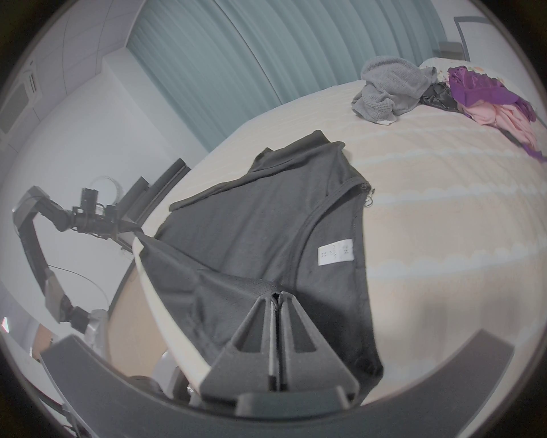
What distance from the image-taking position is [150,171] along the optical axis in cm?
175.6

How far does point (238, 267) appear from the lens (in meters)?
0.169

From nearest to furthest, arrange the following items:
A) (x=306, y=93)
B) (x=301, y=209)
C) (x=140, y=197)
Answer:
(x=301, y=209) → (x=306, y=93) → (x=140, y=197)

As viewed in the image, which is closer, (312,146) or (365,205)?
(365,205)

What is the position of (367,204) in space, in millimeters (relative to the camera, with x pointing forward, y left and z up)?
(139, -99, 15)

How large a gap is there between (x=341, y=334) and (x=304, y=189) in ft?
0.543

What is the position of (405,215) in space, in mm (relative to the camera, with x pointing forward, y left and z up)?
(111, -125, 4)

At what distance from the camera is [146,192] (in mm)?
1649

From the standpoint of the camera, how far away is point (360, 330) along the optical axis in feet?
0.258

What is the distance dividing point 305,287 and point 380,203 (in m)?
0.114

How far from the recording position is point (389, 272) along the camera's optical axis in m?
0.094

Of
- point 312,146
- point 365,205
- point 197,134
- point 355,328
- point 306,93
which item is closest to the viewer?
point 355,328

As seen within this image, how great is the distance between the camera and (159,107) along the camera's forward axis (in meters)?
1.543

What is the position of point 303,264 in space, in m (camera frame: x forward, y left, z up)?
(0.133, -0.029, -0.042)

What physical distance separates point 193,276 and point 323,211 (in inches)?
7.78

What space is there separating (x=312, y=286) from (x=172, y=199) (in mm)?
805

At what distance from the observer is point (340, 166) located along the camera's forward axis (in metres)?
0.158

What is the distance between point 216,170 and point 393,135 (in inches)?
22.01

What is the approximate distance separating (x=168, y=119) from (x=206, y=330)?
9.036 ft

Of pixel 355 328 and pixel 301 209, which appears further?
pixel 301 209

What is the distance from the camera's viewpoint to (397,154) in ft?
0.508

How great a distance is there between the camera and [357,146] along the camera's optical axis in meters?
0.207

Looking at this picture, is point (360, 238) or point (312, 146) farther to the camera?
point (312, 146)
